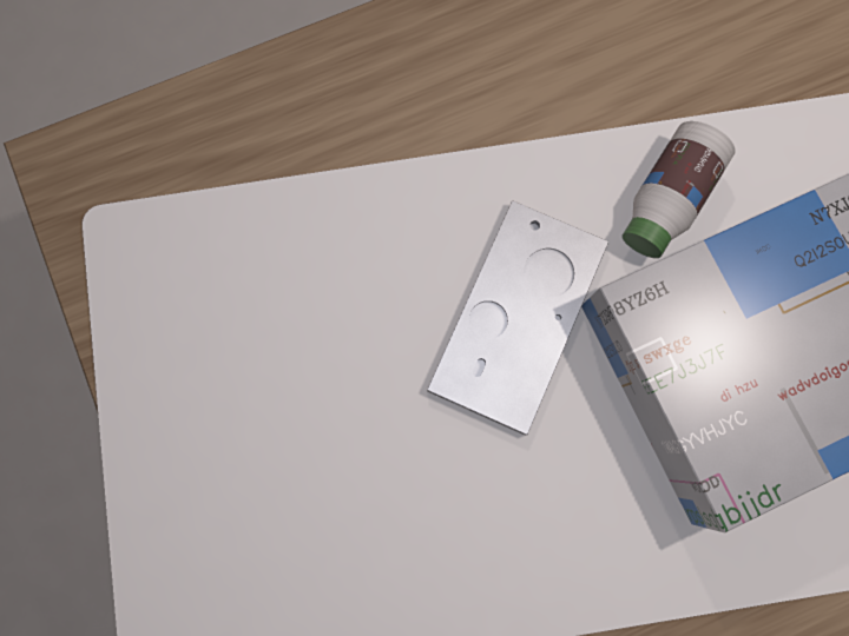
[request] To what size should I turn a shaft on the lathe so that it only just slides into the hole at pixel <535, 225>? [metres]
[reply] 0.007 metres.
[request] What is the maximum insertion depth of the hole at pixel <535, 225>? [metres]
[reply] 0.008 metres.
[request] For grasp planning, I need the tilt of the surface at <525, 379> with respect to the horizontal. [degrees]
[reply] 0 deg.
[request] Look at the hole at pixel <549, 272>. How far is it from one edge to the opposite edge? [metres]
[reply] 0.035 metres.
